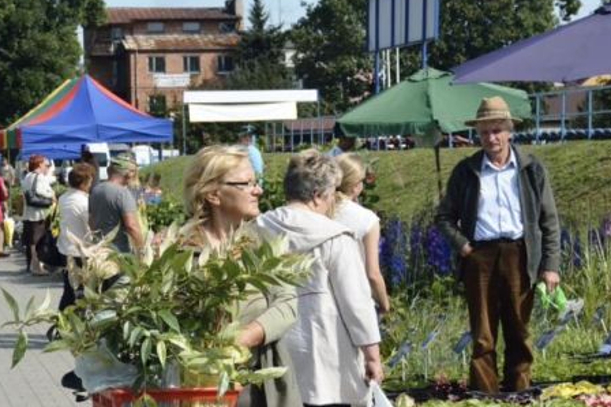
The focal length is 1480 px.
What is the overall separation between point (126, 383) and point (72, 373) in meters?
0.84

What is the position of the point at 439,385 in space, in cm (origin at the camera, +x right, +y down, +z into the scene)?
(80, 109, 889)

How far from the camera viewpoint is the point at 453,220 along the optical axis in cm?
899

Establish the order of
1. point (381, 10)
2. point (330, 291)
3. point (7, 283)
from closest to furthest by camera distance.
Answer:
point (330, 291)
point (7, 283)
point (381, 10)

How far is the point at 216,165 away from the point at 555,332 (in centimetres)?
524

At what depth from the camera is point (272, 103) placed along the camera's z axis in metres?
46.9

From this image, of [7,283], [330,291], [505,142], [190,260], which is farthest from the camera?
[7,283]

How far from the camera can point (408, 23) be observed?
33423mm

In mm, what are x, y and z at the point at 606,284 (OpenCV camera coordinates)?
(2399, 648, 11903)

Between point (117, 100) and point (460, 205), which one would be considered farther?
point (117, 100)

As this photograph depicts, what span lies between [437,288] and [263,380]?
7.96 m

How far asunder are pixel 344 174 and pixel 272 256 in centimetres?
376

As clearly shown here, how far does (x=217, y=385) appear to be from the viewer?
14.4ft

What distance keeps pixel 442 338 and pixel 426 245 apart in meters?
2.38

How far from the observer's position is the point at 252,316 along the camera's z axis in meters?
4.59

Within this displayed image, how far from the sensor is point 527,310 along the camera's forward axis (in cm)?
887

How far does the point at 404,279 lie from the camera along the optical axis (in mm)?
12930

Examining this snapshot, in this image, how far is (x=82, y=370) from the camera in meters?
4.45

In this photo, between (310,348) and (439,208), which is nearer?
(310,348)

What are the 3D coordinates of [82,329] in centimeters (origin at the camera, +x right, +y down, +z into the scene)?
(-67, 38, 440)

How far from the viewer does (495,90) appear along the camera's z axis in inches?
634

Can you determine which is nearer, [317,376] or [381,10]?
[317,376]

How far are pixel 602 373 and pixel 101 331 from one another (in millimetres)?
5854
